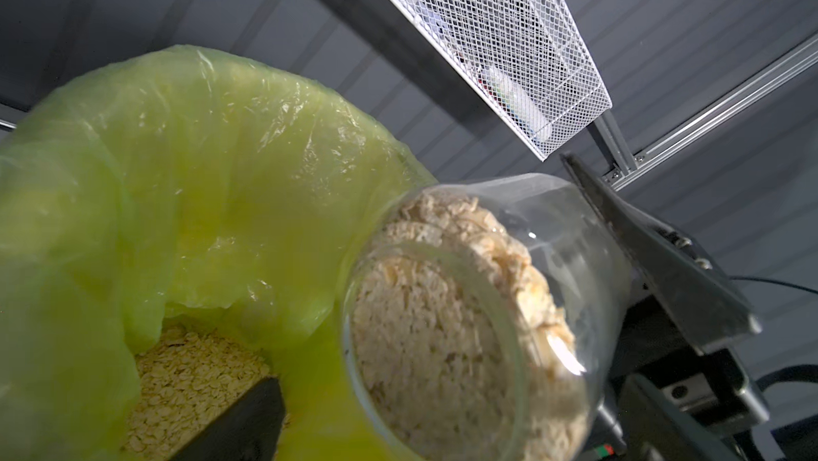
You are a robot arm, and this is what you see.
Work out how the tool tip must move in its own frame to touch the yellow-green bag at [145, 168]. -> Left by 0.142m, up by 0.027m, forward by 0.087m
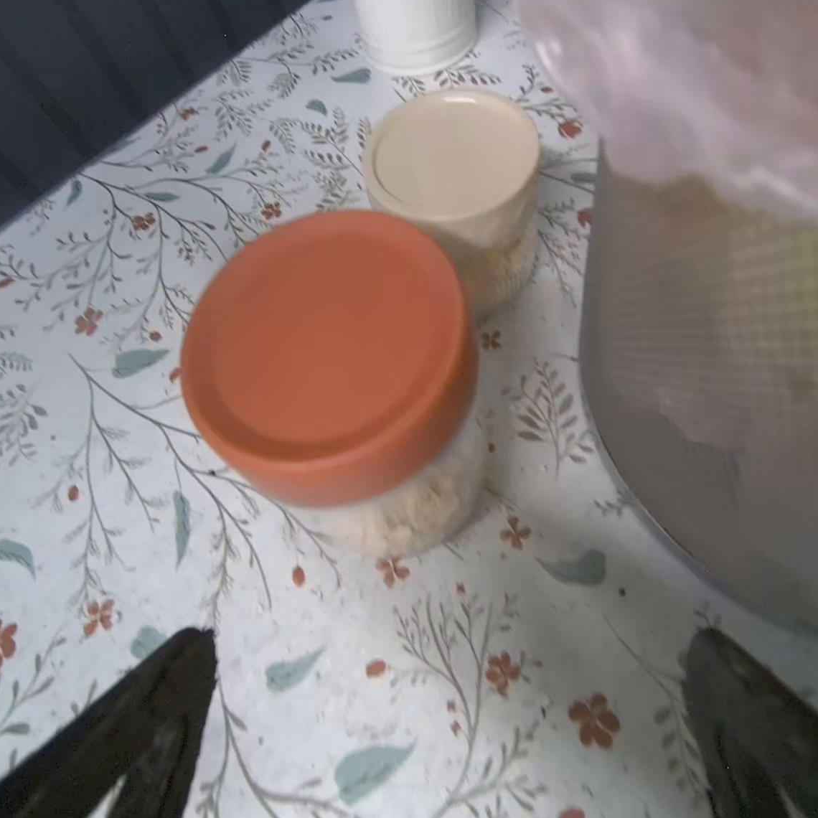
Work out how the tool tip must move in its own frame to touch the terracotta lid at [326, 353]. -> Left by 0.034m, up by 0.039m, forward by 0.051m
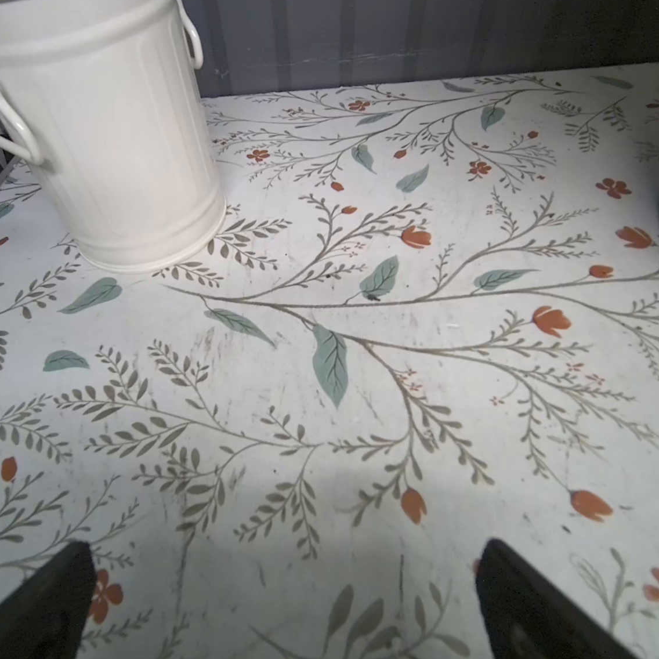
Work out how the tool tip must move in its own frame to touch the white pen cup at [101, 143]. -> Left by 0.076m, up by 0.083m, forward by 0.117m
